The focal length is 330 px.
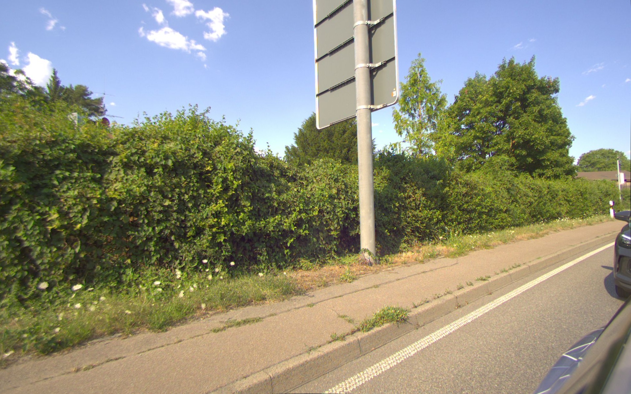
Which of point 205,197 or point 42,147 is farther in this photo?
point 205,197

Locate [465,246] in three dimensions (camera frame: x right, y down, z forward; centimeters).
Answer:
(384, 126, 810)

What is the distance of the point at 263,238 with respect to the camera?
5544mm

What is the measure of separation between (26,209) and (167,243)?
5.58 feet

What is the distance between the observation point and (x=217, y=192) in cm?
512

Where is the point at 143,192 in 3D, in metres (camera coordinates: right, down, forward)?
(-2.24, 0.00, 4.35)

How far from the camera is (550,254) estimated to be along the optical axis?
7386 millimetres

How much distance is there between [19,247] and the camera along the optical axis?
3.85 meters

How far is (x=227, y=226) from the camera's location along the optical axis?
16.5 feet

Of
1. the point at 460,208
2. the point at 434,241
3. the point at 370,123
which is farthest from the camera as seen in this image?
the point at 460,208

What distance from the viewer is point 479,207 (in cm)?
1005

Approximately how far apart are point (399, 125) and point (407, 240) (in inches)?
461

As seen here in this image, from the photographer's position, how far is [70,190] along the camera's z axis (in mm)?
3939

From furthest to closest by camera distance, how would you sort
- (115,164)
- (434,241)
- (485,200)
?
(485,200) → (434,241) → (115,164)

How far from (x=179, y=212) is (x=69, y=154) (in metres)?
1.50

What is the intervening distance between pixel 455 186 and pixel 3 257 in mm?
9878

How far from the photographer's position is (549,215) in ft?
49.0

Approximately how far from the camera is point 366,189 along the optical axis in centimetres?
649

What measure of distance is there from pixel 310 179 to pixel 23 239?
480 centimetres

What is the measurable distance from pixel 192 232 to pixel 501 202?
443 inches

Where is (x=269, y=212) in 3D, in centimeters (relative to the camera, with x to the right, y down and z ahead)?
(-71, 32, 561)

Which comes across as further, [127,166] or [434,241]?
[434,241]

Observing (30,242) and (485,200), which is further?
(485,200)
